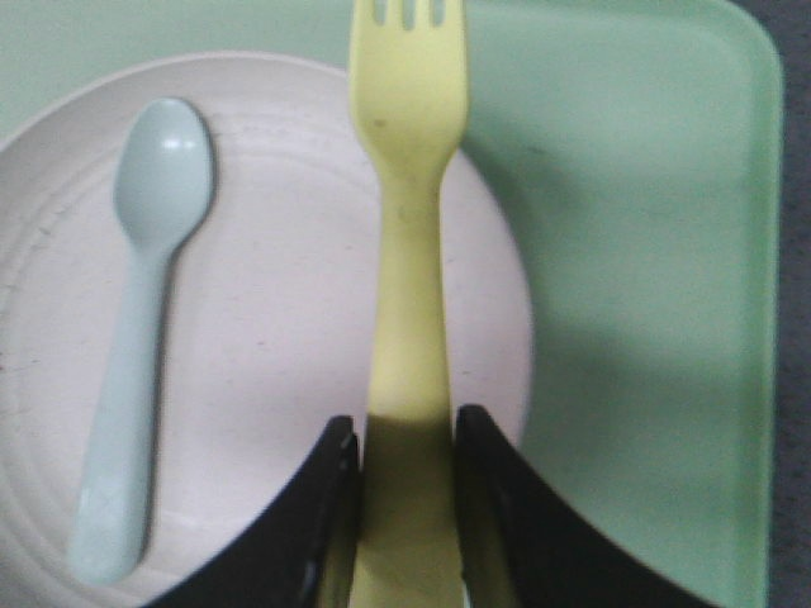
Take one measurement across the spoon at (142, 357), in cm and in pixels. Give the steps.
Physical size ≈ 16.5 cm
Edges: (114, 581), (175, 99)
Size in pixels = sqrt((175 - 114)^2 + (581 - 99)^2) = 486 px
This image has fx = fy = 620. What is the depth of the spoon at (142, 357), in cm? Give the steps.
Distance from the camera = focal length * physical size / size in pixels = 620 * 16.5 / 486 = 21.0 cm
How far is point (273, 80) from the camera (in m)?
0.228
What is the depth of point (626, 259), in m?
0.225
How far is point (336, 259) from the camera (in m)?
0.225
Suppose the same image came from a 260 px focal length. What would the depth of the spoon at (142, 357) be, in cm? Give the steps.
Distance from the camera = focal length * physical size / size in pixels = 260 * 16.5 / 486 = 8.8 cm
